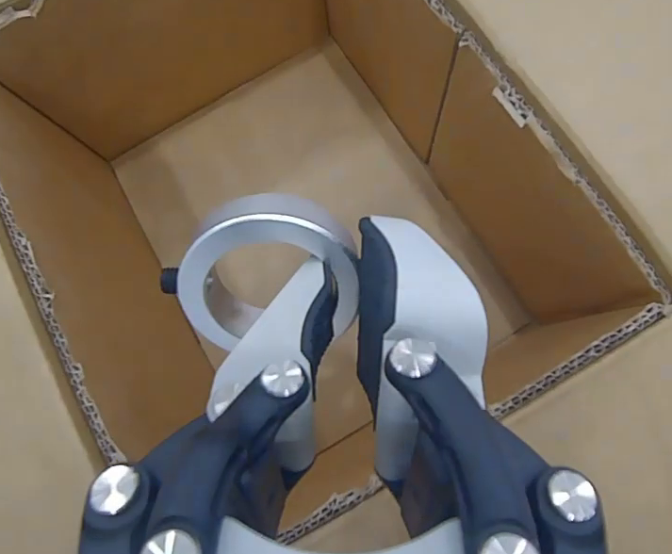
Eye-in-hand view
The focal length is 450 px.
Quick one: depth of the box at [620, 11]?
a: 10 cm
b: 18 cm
b
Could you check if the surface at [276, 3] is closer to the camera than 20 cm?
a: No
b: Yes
a
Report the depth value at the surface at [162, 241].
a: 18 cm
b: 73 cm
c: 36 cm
c
